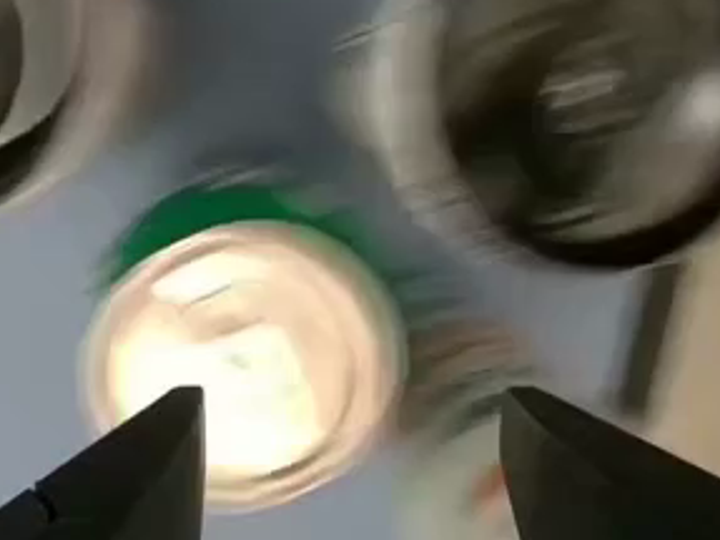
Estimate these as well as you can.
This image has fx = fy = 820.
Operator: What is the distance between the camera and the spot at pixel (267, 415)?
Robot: About 15.7 cm.
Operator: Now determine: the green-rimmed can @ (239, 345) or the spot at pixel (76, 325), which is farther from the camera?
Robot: The farther one is the spot at pixel (76, 325).
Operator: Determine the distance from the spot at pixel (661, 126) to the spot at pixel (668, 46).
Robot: The distance is about 1.1 cm.
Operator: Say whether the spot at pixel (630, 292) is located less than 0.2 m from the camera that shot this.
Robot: no
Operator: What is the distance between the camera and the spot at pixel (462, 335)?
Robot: Around 22.3 cm.
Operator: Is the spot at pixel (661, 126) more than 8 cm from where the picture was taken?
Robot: yes
